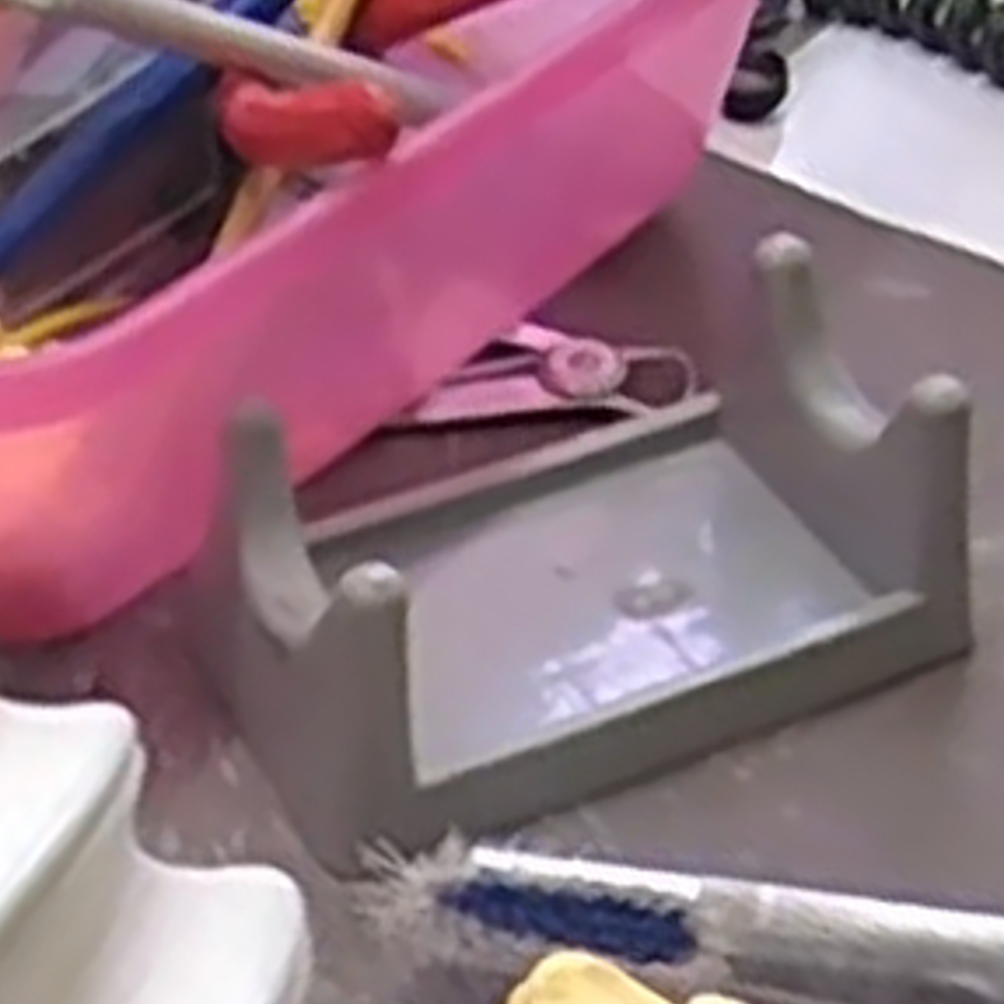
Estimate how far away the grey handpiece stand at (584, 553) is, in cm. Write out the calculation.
Opposite edges: (201, 662), (971, 399)
Actual size ≈ 10.8 cm
Apparent size = √((971 − 201)² + (662 − 399)²) = 814 px
Focal length ≈ 2380 px
Distance from the camera = focal length × actual size / apparent size = 2380 × 10.8 / 814 = 31.6 cm
